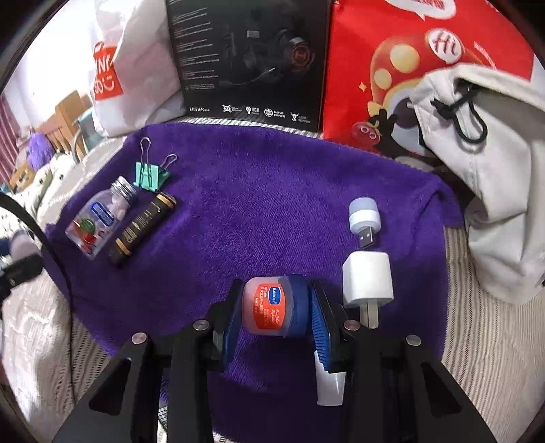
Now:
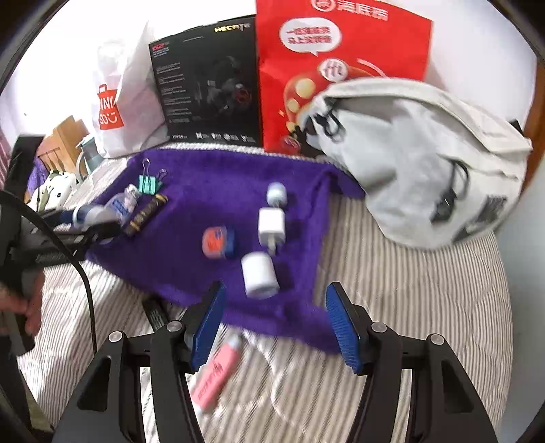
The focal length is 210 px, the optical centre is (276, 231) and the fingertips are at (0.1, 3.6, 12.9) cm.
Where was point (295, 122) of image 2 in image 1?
[382, 104]
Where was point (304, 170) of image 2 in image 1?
[398, 178]
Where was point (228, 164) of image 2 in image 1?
[276, 151]
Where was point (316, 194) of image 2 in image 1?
[419, 221]
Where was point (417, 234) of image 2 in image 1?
[522, 293]
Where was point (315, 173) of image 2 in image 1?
[416, 185]
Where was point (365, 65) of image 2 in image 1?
[480, 52]
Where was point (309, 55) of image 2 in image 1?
[413, 15]
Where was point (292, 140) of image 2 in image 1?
[370, 128]
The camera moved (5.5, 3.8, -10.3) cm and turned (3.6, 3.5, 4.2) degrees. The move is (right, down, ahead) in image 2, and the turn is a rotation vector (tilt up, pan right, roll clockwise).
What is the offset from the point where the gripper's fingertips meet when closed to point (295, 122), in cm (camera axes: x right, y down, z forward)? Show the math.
Same point in image 1: (382, 104)
Lens distortion: too large to triangulate
Depth ≈ 27.3 cm
Right of the camera ≈ 2.7 cm
Down from the camera ≈ -15.7 cm
From the fingertips = (right, down, depth) - fingertips = (2.7, -15.7, 27.3) - (0.1, 3.6, 12.9) = (2.6, -19.3, 14.4) cm
Would closing now pinch that exact spot? no
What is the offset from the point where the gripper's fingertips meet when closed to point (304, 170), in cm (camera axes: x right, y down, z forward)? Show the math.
Same point in image 1: (398, 178)
Lens distortion: too large to triangulate
Depth ≈ 25.8 cm
Right of the camera ≈ 3.5 cm
Down from the camera ≈ -7.8 cm
From the fingertips = (right, down, depth) - fingertips = (3.5, -7.8, 25.8) - (0.1, 3.6, 12.9) = (3.4, -11.4, 12.9) cm
Would closing now pinch that exact spot? no
